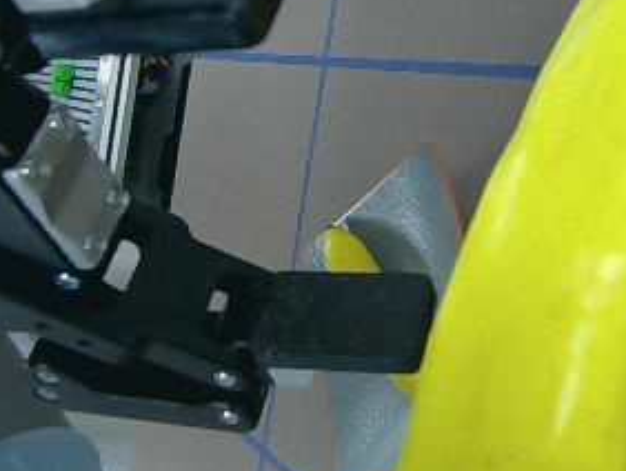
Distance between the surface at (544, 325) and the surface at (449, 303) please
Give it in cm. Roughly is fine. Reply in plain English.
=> ~2 centimetres
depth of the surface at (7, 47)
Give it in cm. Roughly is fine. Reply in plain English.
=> Estimated at 21 centimetres.
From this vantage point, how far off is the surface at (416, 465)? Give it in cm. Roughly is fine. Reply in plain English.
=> Close to 14 centimetres.
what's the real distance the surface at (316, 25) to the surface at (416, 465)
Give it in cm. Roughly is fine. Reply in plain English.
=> Around 94 centimetres, point to point.
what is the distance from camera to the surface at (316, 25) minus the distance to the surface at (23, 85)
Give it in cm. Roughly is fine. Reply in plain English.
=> Roughly 80 centimetres farther from the camera.
